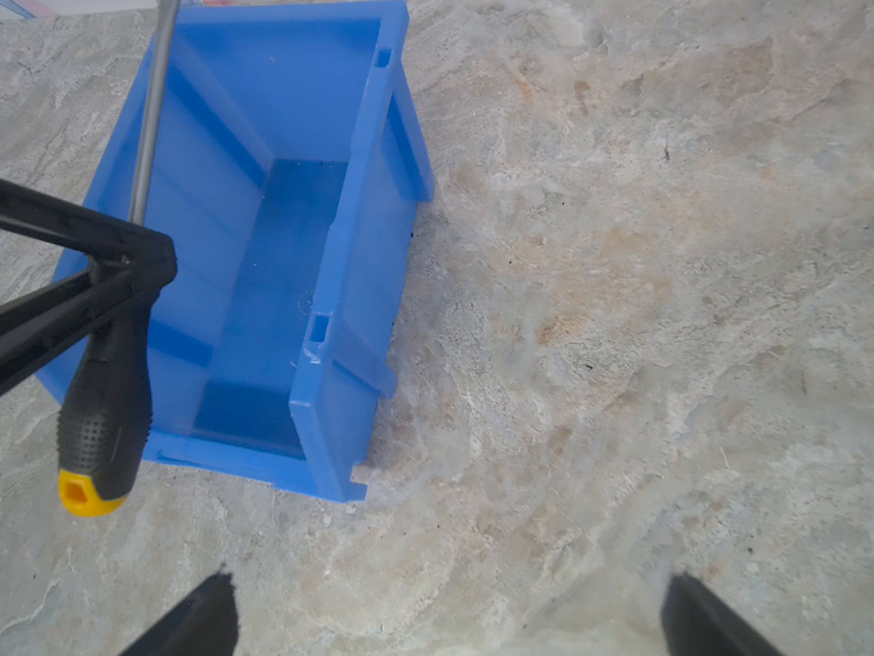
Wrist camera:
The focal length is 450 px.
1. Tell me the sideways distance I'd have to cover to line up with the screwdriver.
Left 0.122 meters.
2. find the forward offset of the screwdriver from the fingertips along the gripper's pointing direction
0.063 meters.
